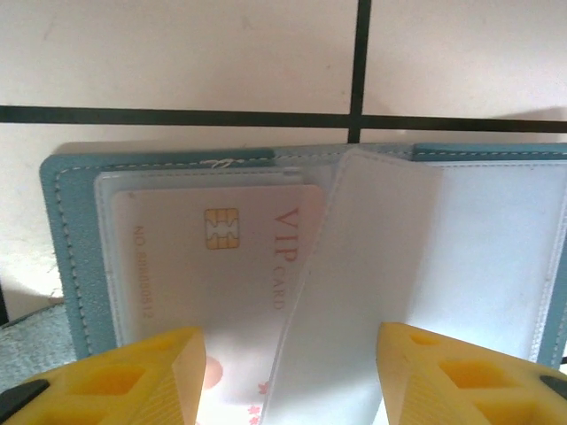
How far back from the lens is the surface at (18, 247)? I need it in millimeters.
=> about 91 mm
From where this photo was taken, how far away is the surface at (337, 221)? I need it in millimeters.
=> about 102 mm
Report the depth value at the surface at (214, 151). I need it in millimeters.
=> about 95 mm
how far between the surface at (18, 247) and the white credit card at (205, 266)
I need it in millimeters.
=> about 49 mm
